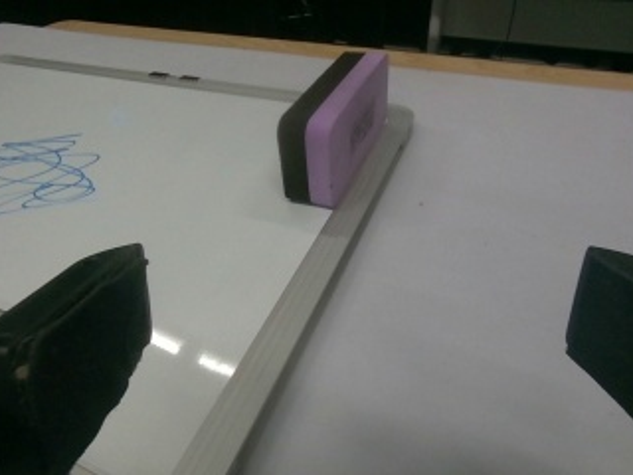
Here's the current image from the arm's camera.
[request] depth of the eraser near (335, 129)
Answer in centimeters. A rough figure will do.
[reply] 21 centimeters, roughly.
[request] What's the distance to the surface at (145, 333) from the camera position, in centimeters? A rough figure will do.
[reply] I'd estimate 8 centimeters.
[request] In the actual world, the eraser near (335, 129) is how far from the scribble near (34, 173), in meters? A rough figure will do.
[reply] It comes to 0.20 meters.
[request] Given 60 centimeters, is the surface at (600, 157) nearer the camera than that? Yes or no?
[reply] yes
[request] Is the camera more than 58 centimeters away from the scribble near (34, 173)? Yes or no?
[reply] no
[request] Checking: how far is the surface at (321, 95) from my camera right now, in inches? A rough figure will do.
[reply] Around 9 inches.
